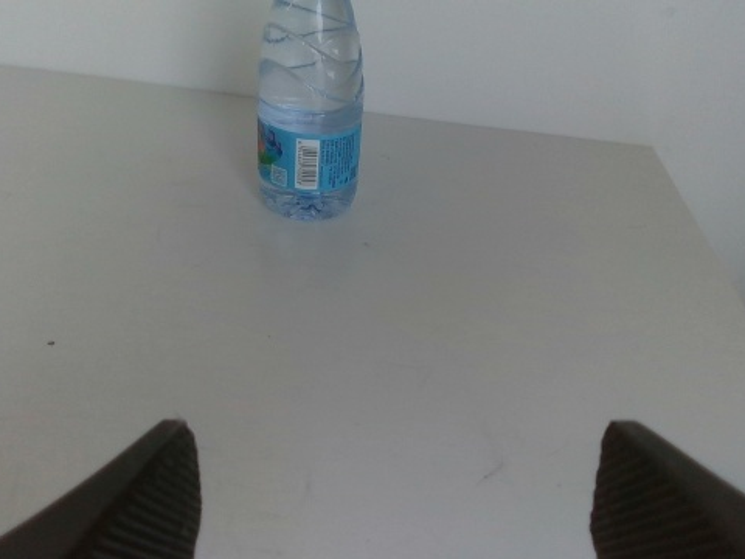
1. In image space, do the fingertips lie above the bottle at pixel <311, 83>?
no
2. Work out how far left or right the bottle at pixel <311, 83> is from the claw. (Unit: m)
left 0.037m
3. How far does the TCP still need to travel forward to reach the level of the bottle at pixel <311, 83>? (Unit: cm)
31.2cm
